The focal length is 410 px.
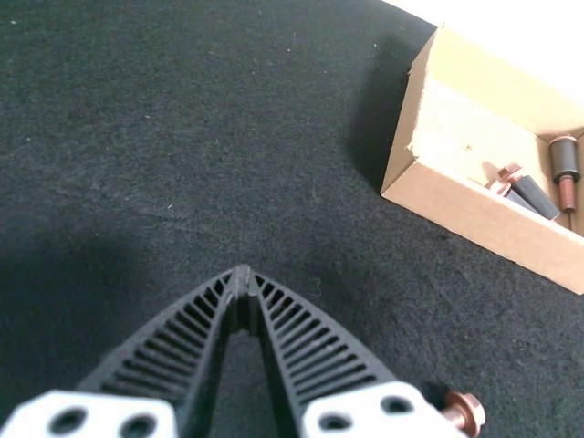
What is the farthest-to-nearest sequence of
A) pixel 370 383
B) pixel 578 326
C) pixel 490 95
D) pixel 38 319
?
pixel 490 95, pixel 578 326, pixel 38 319, pixel 370 383

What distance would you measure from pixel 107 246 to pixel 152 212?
29mm

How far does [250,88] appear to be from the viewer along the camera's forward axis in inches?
10.97

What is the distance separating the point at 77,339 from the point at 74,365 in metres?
0.011

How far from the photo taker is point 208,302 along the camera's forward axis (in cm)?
11.1

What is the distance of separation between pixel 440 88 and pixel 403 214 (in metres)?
0.149

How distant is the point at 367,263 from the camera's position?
0.761ft

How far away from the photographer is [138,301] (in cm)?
19.1

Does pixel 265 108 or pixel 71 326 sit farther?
pixel 265 108

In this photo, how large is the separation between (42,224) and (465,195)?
0.225 metres

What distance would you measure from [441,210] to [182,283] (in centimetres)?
15.9

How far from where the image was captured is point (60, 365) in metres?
0.170

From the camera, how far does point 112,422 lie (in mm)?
69

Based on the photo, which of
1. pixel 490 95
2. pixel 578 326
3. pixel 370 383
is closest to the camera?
pixel 370 383

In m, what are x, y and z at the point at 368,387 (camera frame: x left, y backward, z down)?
(-0.015, -0.083, 0.033)

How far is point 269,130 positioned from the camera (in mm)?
263

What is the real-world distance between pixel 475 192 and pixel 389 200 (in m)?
0.051

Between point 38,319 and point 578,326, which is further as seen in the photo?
point 578,326

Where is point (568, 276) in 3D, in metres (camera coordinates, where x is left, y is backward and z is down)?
(-0.175, -0.261, 0.035)

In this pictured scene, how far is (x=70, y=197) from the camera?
211 mm

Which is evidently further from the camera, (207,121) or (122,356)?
(207,121)

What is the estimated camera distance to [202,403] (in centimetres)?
9.0

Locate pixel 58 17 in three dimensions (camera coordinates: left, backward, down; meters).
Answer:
(0.154, -0.274, -0.135)
